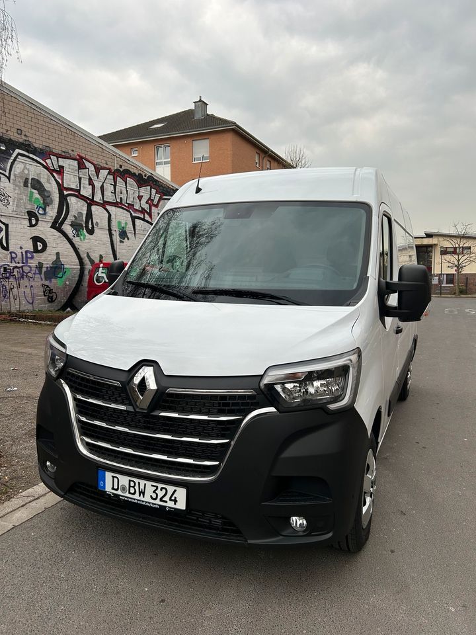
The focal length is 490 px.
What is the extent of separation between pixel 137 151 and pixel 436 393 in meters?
38.0

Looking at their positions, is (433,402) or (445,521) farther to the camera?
(433,402)

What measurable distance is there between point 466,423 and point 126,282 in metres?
4.06

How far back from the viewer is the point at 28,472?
12.3 ft

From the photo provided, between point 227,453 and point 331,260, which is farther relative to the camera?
point 331,260

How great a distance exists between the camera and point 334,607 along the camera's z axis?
237 centimetres

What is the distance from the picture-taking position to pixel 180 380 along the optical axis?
2271mm

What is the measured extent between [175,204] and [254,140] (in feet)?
121

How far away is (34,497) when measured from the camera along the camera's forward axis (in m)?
3.38

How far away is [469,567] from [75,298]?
13883 mm

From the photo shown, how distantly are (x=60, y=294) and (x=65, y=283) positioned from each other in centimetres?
37

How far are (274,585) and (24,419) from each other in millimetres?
3300

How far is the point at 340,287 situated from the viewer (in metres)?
2.89

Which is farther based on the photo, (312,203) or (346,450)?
(312,203)

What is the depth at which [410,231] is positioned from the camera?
20.6ft

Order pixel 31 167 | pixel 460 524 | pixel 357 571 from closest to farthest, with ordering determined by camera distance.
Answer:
pixel 357 571, pixel 460 524, pixel 31 167

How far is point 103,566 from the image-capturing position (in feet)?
8.71

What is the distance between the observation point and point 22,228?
13055mm

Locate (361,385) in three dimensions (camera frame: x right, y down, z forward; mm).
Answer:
(630, 346, 2482)

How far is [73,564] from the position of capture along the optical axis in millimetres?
2672

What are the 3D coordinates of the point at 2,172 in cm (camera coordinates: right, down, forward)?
(-603, -372, 1245)

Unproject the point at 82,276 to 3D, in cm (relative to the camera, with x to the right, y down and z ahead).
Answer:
(-481, -128, 1509)

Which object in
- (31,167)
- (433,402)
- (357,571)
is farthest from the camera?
(31,167)
